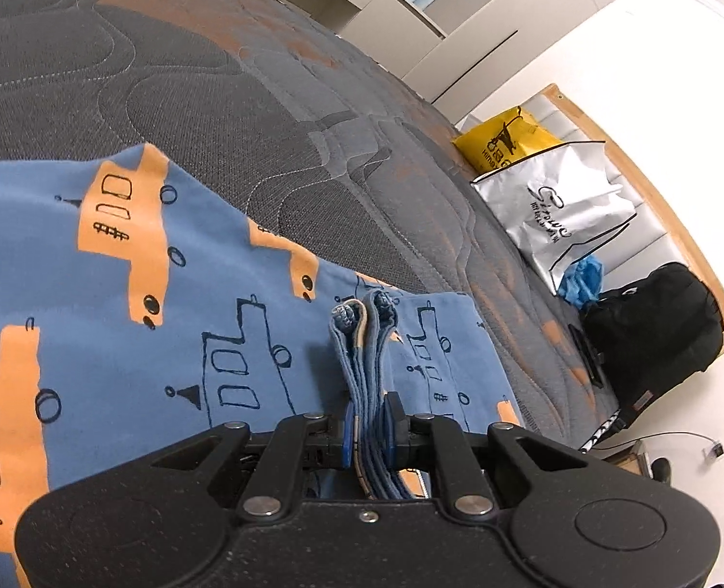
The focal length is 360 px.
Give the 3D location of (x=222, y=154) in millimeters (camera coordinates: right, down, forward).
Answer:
(-100, -101, 233)

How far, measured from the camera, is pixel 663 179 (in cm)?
113.7

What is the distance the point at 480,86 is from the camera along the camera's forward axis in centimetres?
194.5

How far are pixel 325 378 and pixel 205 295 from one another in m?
0.071

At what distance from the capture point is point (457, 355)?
24.8 cm

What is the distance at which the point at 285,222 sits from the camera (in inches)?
9.31

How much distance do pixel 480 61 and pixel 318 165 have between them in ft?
6.892

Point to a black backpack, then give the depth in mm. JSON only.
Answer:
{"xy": [654, 324], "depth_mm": 717}

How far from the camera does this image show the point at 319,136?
0.368m

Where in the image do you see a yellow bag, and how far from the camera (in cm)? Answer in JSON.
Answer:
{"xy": [504, 141], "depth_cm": 90.5}

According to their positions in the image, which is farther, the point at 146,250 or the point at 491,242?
the point at 491,242

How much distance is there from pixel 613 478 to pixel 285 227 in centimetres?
22.2

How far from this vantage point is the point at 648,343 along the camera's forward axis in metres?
0.727

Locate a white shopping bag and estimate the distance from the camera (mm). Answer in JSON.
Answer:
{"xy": [566, 213], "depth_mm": 728}

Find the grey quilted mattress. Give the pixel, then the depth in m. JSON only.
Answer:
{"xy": [219, 102], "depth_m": 0.271}

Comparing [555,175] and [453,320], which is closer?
[453,320]

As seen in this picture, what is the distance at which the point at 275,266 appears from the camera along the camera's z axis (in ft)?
0.641

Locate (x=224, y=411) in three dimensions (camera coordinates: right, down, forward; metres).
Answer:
(-0.055, 0.046, 0.131)

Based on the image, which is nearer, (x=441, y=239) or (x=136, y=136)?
(x=136, y=136)

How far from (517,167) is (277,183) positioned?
0.730 m

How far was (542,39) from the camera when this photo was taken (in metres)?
1.661
